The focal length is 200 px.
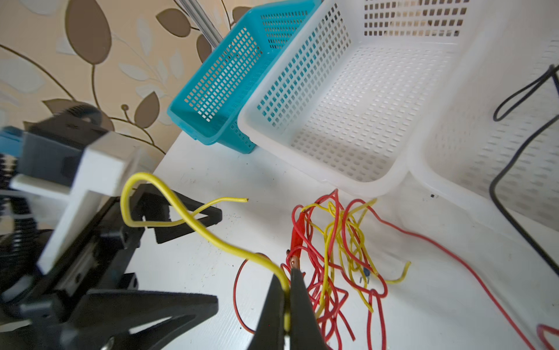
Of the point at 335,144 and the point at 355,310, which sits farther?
the point at 335,144

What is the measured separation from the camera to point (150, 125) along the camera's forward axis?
0.616 metres

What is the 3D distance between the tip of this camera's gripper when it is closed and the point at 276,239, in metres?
0.228

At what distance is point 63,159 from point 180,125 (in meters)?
0.334

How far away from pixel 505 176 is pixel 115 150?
0.357m

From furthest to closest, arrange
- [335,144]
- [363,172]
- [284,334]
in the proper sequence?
[335,144] → [363,172] → [284,334]

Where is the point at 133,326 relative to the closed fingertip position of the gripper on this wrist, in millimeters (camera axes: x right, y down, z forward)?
(-91, 38, 23)

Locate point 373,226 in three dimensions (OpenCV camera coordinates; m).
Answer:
(0.116, 0.071, 0.260)

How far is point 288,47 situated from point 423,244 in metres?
0.345

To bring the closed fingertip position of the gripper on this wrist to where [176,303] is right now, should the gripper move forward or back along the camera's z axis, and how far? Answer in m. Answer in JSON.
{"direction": "forward", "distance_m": 0.037}

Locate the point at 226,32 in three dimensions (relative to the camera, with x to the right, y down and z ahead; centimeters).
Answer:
(-20.2, -42.9, 65.6)

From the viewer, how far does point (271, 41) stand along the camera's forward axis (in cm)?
54.7

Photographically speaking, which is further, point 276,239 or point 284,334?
point 276,239

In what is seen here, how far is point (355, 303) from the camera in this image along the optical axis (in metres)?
0.235

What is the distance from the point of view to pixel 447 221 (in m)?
0.228

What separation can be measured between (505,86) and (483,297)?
0.238m

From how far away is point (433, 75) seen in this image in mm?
311

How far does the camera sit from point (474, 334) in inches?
7.24

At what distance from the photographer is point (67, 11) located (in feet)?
1.443

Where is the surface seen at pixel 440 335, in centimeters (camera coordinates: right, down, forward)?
(15.1, 15.4, 19.3)

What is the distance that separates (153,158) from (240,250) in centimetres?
69.8

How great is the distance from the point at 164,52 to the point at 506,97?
0.782m

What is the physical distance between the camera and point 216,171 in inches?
17.98

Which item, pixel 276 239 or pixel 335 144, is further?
pixel 335 144

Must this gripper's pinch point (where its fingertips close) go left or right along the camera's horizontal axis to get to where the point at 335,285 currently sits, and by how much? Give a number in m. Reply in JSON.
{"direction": "right", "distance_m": 0.064}

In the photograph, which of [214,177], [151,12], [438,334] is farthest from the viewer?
[151,12]

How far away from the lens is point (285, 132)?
1.251 feet
